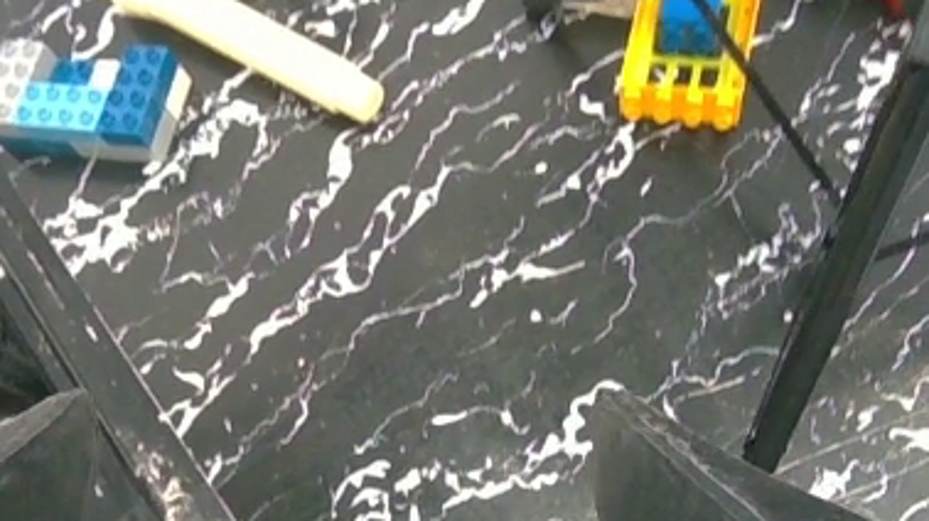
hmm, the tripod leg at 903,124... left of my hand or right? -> right
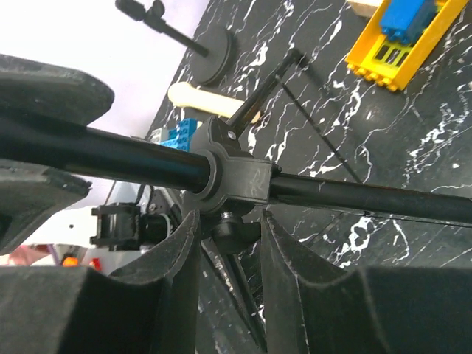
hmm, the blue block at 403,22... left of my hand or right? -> right
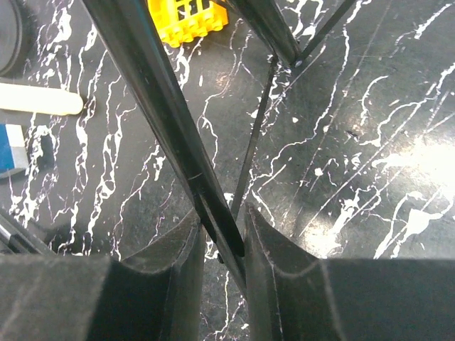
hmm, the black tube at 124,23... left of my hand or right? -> left
